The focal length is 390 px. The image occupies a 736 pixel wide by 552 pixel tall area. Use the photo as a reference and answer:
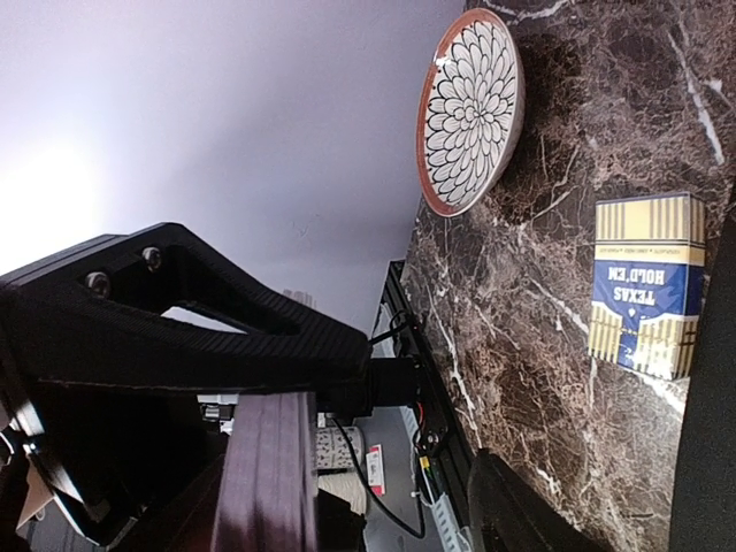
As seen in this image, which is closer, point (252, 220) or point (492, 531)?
point (492, 531)

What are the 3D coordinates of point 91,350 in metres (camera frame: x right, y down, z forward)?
(-0.054, 0.015, 0.066)

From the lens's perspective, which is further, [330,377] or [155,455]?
[155,455]

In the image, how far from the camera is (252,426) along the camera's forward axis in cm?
6.7

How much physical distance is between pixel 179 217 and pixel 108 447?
1.649 ft

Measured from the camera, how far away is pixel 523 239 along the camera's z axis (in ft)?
0.993

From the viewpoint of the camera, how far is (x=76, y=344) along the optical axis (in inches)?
2.57

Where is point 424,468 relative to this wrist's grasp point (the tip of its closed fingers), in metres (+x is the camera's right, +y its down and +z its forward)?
(0.084, 0.187, 0.354)

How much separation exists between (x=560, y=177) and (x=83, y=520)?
330 millimetres

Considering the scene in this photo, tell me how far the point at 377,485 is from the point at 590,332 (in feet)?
1.812

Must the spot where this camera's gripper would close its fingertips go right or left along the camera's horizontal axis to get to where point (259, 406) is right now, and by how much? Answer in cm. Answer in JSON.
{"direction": "left", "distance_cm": 1.9}

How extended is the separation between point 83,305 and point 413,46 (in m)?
0.513

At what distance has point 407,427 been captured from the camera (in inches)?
20.36

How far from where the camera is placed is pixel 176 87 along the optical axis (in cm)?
43.4

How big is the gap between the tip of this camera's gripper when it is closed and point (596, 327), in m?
0.174

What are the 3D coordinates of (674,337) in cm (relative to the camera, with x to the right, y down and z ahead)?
(15.0, 2.9, 14.4)

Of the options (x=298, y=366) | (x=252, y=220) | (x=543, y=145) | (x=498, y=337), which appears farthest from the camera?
(x=252, y=220)

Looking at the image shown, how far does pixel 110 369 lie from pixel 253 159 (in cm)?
48.7

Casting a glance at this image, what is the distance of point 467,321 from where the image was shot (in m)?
0.390

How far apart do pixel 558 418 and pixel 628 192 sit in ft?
0.527

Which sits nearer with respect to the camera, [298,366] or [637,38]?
[298,366]

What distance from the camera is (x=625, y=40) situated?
17.8cm

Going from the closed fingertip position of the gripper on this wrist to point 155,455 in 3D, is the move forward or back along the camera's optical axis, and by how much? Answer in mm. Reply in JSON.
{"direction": "forward", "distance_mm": 26}

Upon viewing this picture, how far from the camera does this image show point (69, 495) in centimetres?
8.2

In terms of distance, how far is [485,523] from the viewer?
0.081 meters

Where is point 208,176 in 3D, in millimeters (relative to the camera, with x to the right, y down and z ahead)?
(-208, -140, 512)

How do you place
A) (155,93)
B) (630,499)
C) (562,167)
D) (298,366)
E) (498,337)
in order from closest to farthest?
1. (298,366)
2. (630,499)
3. (562,167)
4. (498,337)
5. (155,93)
